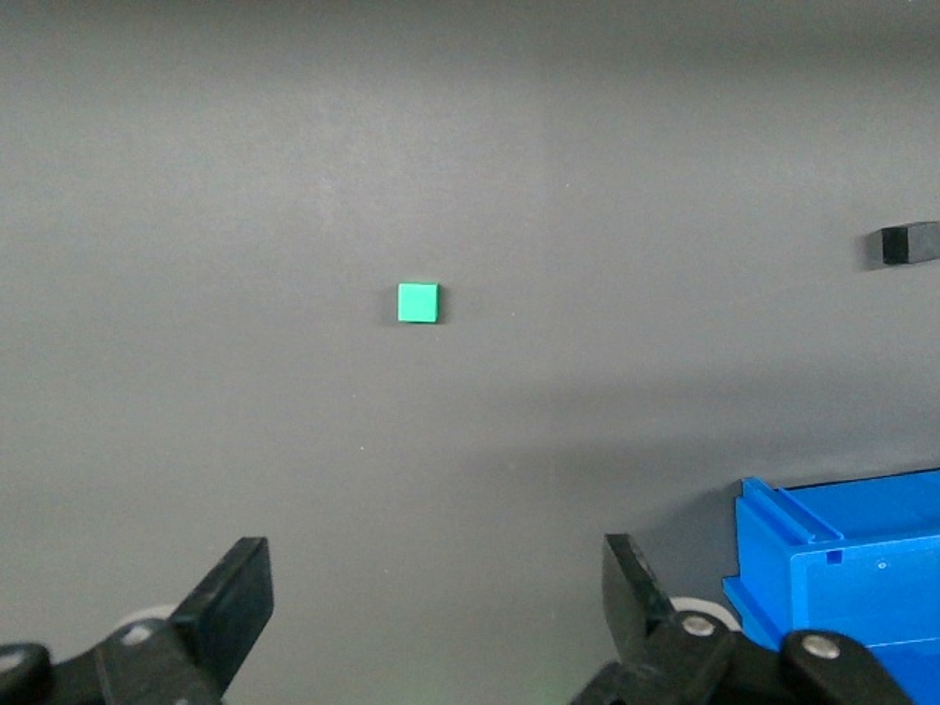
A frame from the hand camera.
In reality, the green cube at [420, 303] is 4.0 cm wide.
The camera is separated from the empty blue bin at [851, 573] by 62.0 cm.
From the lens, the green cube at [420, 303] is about 54.1 cm away.
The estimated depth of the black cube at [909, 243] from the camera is 53.1 cm.
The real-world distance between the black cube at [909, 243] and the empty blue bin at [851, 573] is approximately 35.6 cm.
